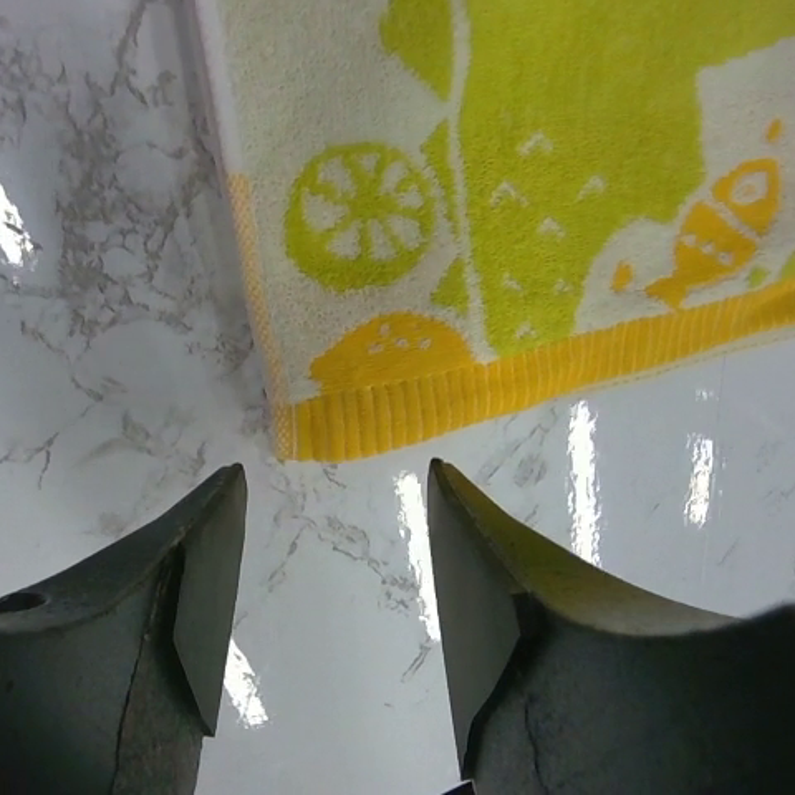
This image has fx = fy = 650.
Q: how far forward must the claw go to be level with the cream-yellow towel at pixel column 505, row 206
Measure in millimetres. No need to be exact.
A: Approximately 61 millimeters.
Q: The gripper must shift which way to line up with the cream-yellow towel, left or right?
A: Right.
